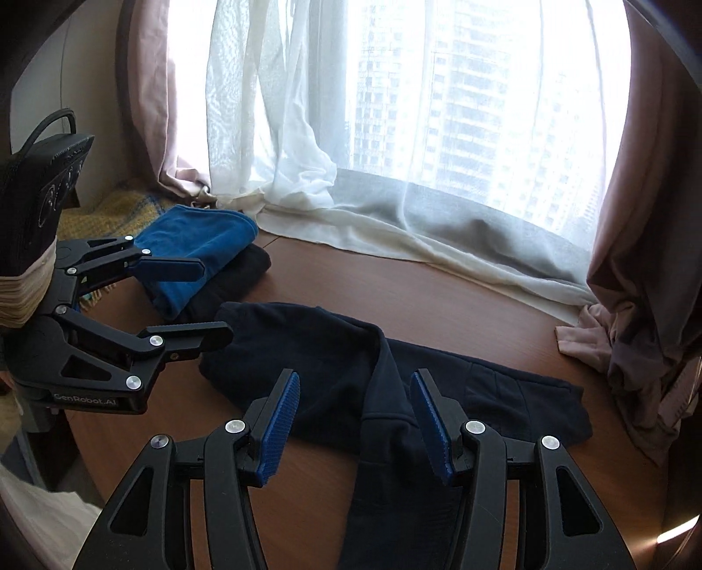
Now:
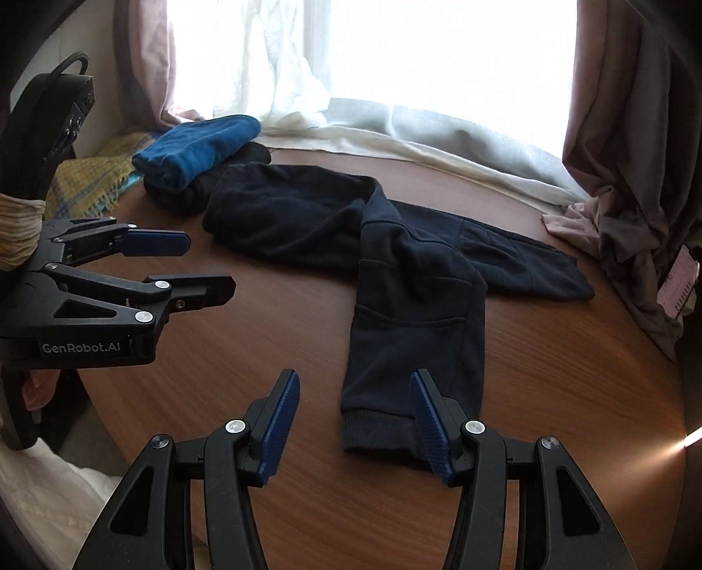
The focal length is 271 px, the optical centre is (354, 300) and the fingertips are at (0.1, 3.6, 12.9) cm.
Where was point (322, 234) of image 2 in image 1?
[320, 412]
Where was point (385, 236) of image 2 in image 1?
[386, 434]
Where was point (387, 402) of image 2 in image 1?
out of view
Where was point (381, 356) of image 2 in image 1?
[374, 540]
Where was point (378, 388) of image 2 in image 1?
[369, 562]
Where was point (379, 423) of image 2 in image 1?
out of view
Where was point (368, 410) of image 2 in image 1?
out of view
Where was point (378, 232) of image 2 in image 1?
[379, 430]
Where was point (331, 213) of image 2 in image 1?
[331, 379]
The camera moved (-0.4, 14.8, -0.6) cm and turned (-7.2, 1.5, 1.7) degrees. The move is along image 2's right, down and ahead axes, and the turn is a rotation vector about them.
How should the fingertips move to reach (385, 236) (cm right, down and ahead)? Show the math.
In image 1: (386, 434)
Lens distortion: too large to triangulate
Depth ≈ 23.5 cm
Right of the camera ≈ 2.7 cm
Down from the camera ≈ -5.7 cm
From the fingertips = (right, down, depth) - fingertips = (2.7, -5.7, 23.5) - (0.1, 3.6, 12.9) = (2.6, -9.3, 10.6) cm
Between the fingers? no
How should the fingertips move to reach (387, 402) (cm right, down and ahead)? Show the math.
In image 1: out of view, so can't triangulate
Depth ≈ 17.9 cm
Right of the camera ≈ 2.3 cm
Down from the camera ≈ 7.1 cm
From the fingertips = (right, down, depth) - fingertips = (2.3, 7.1, 17.9) - (0.1, 3.6, 12.9) = (2.2, 3.5, 5.0) cm
Between the fingers? no
